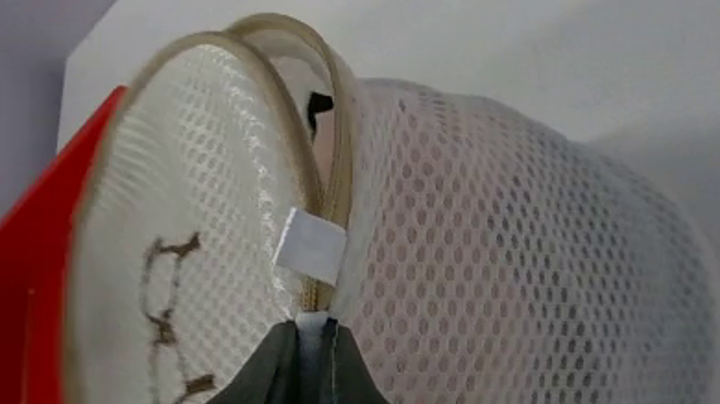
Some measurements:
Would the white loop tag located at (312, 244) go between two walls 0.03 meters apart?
Yep.
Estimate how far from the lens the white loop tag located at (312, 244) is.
0.142 meters.
